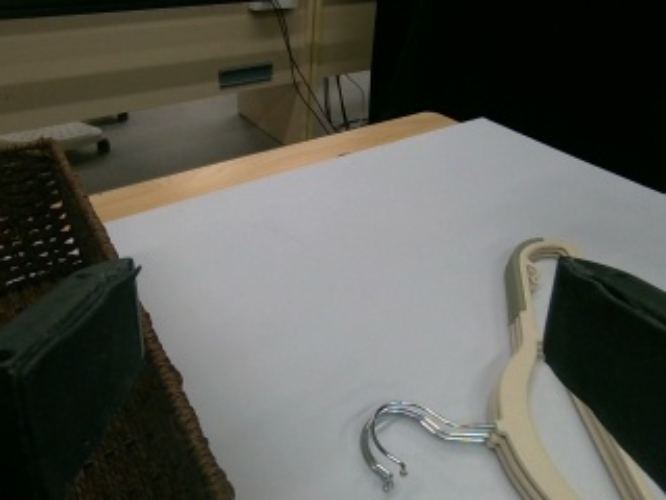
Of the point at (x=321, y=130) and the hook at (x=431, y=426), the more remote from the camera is the point at (x=321, y=130).
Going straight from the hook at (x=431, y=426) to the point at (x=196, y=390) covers 0.155 m.
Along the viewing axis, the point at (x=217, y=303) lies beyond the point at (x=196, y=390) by 0.066 m.
